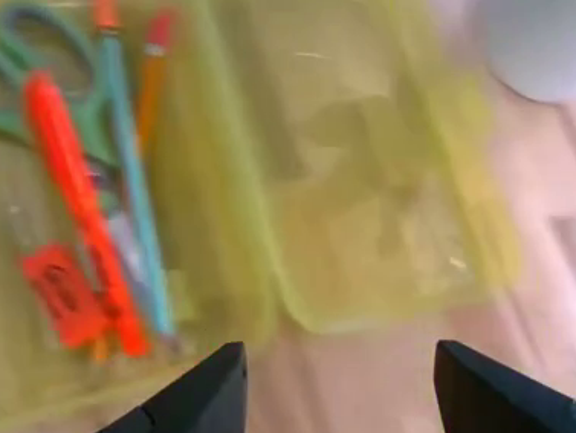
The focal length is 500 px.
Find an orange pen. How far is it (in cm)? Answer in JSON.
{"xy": [49, 117], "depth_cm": 22.4}
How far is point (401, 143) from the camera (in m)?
0.290
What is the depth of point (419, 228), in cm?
27.9
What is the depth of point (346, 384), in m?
0.248
